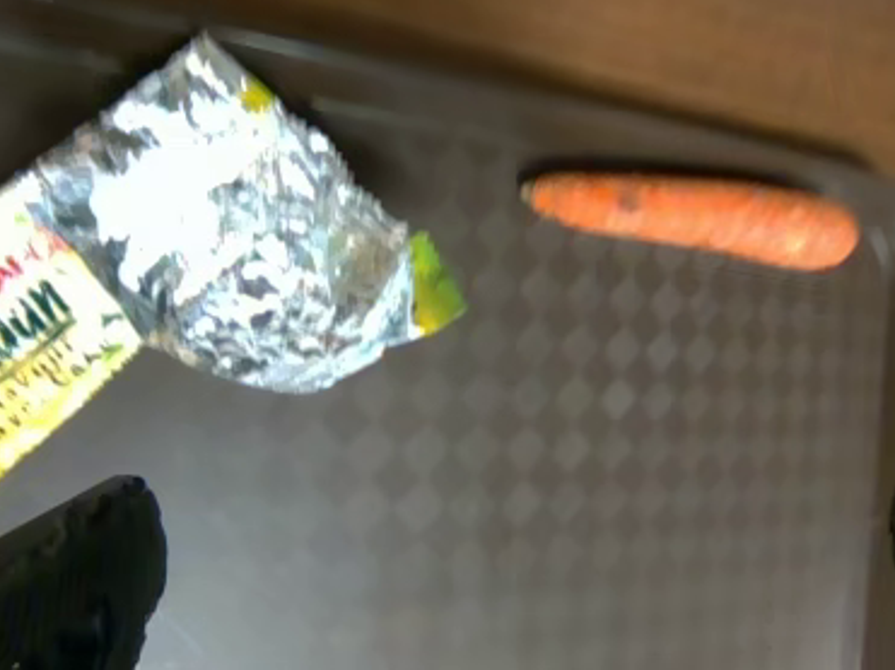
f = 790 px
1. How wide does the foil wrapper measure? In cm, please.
8.8 centimeters
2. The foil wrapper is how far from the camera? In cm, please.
18.8 centimeters
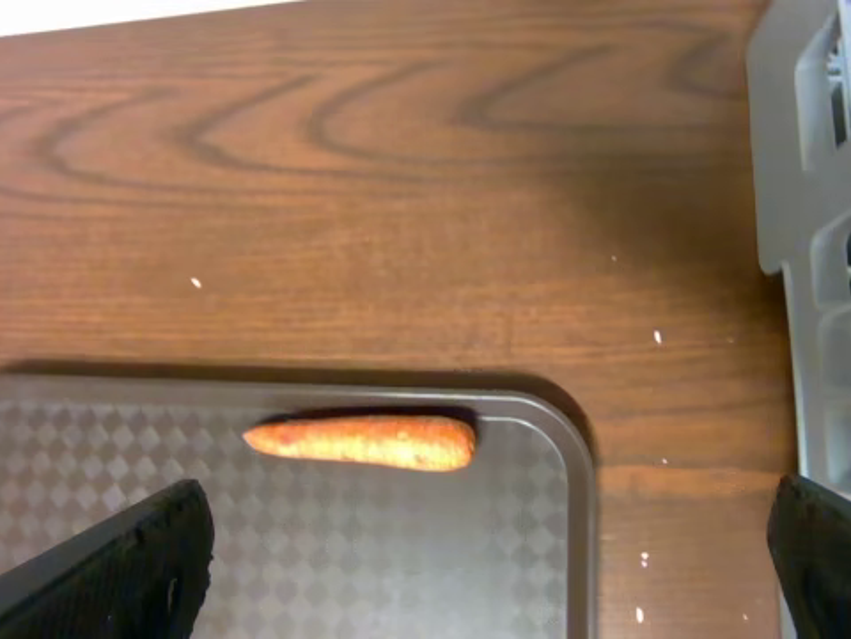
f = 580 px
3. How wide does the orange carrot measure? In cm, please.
2.4 centimeters
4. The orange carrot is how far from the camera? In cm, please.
30.6 centimeters
